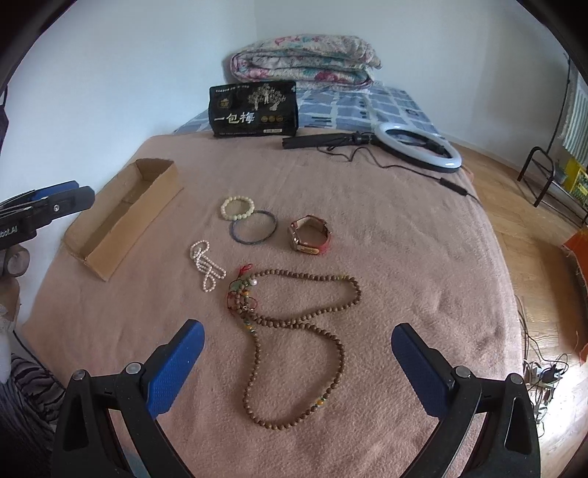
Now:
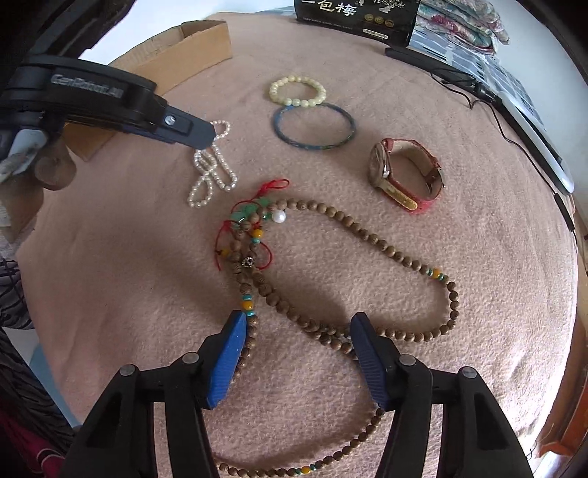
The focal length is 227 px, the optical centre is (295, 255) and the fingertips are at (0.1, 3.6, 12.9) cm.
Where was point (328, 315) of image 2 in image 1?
[293, 315]
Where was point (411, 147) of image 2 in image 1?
[308, 219]
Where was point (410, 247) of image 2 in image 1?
[323, 271]
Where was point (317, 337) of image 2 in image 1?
[291, 327]
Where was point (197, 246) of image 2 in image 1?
[218, 310]
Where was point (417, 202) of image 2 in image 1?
[318, 248]
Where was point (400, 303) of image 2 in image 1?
[328, 298]
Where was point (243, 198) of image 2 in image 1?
[233, 279]
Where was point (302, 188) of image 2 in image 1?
[259, 264]
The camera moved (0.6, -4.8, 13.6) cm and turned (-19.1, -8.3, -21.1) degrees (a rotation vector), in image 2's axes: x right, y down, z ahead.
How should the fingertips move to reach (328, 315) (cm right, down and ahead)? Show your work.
Match in image 1: (293, 315)
Lens distortion: small
Without the rotation = (293, 315) rotated by (19.1, 8.3, 21.1) degrees = (318, 241)
Parallax in y = 241 - 315 = -74 px
Pixels from centre = 241 - 255 = -14 px
Depth = (focal length * move down - pixels from centre * move ahead) / parallax = (227 * (-4.8) - (-14) * 13.6) / (-74) = (-1089.6 - (-190.4)) / (-74) = -899.2 / (-74) = 12.2 cm
Right of the camera = (x - centre x) * depth / focal length = (328 - 295) * 12.2 / 227 = 1.8 cm
Down from the camera = (y - centre y) * depth / focal length = (315 - 255) * 12.2 / 227 = 3.2 cm
Offset = (right, down, depth) - fingertips = (1.8, 3.2, 12.2) - (0.1, 3.6, 12.9) = (1.7, -0.4, -0.7) cm
Is that point where the fingertips would close? yes
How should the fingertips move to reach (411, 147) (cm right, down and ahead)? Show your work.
Match in image 1: (308, 219)
Lens distortion: too large to triangulate
Depth ≈ 14.6 cm
Right of the camera ≈ 9.1 cm
Down from the camera ≈ -8.5 cm
Offset = (right, down, depth) - fingertips = (9.1, -8.5, 14.6) - (0.1, 3.6, 12.9) = (9.0, -12.1, 1.7) cm
Is that point where the fingertips would close? no
